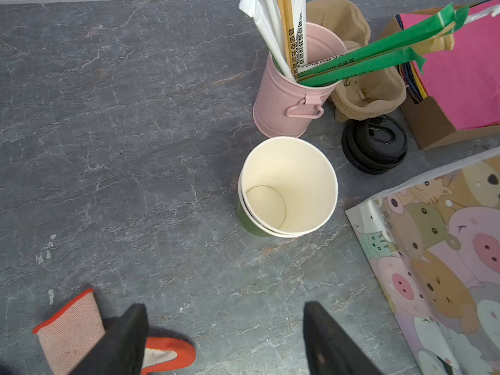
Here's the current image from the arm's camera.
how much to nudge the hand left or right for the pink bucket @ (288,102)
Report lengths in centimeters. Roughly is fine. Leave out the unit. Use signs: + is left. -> -9
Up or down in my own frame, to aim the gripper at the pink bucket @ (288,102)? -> up
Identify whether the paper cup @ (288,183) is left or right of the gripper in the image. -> right
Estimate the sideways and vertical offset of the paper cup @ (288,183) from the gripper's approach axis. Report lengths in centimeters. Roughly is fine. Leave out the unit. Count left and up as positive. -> -9, -4
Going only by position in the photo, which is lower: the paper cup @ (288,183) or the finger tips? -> the finger tips
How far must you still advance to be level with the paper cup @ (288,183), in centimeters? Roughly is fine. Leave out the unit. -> 19
